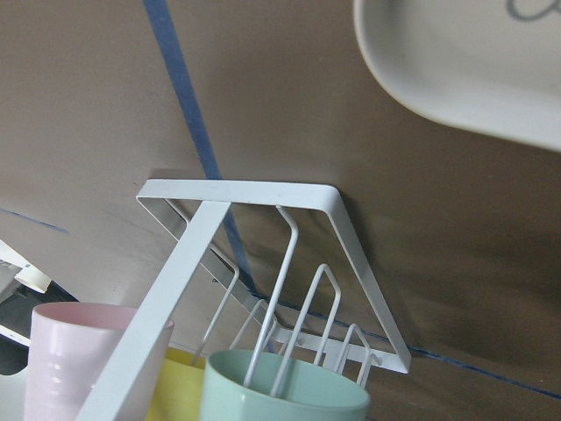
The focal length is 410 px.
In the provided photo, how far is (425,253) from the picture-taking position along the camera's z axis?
0.211 meters

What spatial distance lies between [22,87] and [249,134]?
137 mm

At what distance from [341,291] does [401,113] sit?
0.171 metres

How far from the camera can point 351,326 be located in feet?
0.981

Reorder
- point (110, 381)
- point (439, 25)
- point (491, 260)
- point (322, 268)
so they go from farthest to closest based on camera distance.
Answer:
point (322, 268)
point (491, 260)
point (110, 381)
point (439, 25)

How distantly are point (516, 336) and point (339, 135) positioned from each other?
0.181m

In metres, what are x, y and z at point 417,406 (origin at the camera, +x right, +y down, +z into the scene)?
(0.159, 0.225, 0.472)

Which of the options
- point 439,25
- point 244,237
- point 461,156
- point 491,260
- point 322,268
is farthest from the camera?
point 244,237

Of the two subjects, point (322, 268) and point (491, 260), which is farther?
point (322, 268)

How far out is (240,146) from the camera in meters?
0.194

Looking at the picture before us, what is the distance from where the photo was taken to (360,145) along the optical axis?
165mm

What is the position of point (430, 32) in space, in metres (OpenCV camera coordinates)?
(0.042, -0.051, 0.114)

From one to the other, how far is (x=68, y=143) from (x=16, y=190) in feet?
0.511

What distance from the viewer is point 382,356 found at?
357 millimetres

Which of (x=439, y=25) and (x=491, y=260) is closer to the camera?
(x=439, y=25)

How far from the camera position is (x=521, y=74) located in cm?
11.6

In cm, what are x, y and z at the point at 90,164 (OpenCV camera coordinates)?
(-12.6, -3.2, 26.9)

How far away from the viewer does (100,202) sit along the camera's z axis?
1.041ft

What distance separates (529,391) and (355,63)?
307mm

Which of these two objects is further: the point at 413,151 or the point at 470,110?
the point at 413,151

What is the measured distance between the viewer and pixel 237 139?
0.627ft

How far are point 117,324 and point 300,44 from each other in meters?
0.216

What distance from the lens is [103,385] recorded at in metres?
0.172
